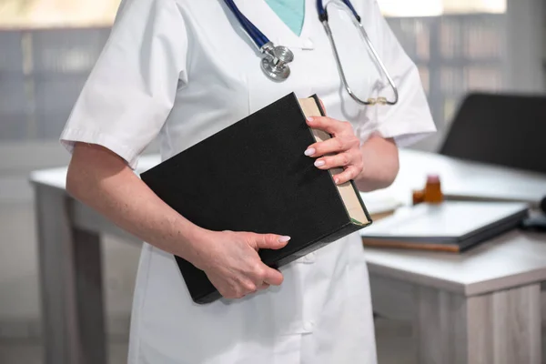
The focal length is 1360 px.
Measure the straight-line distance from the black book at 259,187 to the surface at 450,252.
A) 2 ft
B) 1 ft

A)

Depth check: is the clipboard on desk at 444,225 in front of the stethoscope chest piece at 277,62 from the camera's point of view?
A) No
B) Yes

A)

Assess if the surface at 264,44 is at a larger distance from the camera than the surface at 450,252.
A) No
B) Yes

A)

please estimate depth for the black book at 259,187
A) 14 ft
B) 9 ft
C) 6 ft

C)

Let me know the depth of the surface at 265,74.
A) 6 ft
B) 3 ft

A)

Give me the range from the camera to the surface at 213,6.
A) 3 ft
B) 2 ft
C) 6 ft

C)

